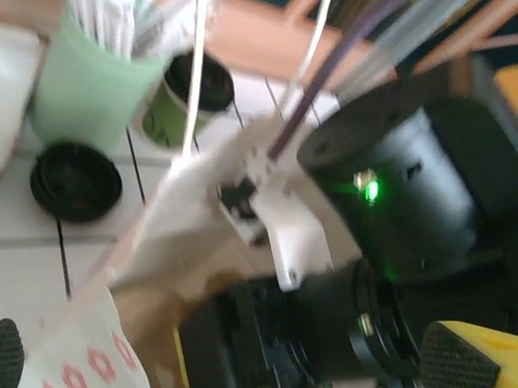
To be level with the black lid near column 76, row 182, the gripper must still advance 32.6cm.
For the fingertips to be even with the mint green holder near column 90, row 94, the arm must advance 32.6cm.
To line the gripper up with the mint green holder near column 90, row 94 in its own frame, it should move 11.9cm left and 3.0cm down.
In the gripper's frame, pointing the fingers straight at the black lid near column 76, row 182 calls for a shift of 14.6cm left and 12.2cm down.
